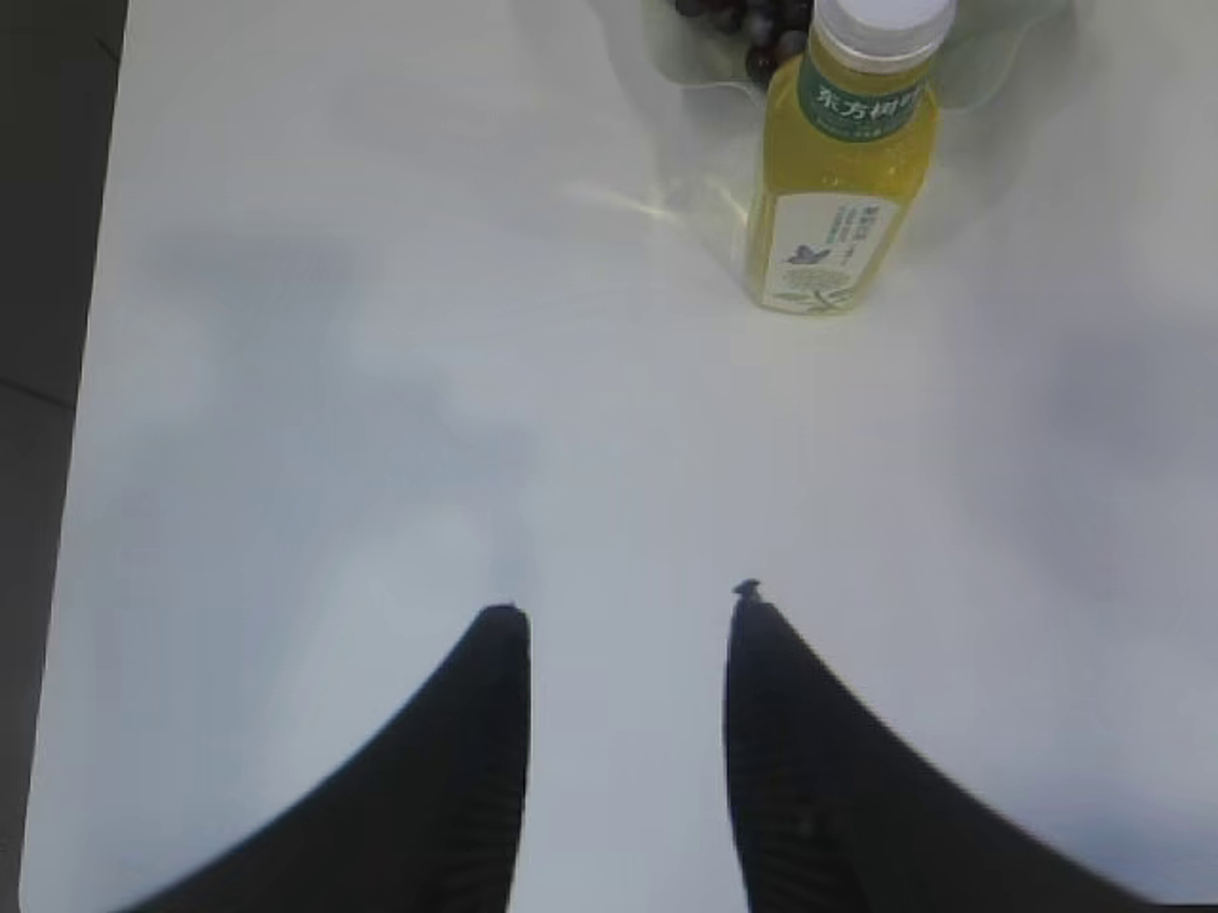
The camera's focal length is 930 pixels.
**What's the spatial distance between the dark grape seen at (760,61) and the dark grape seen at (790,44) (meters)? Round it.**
Roughly 0.02 m.

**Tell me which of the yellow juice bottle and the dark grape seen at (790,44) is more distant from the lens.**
The dark grape.

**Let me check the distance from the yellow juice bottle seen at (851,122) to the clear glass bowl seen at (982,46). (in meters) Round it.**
Roughly 0.19 m.

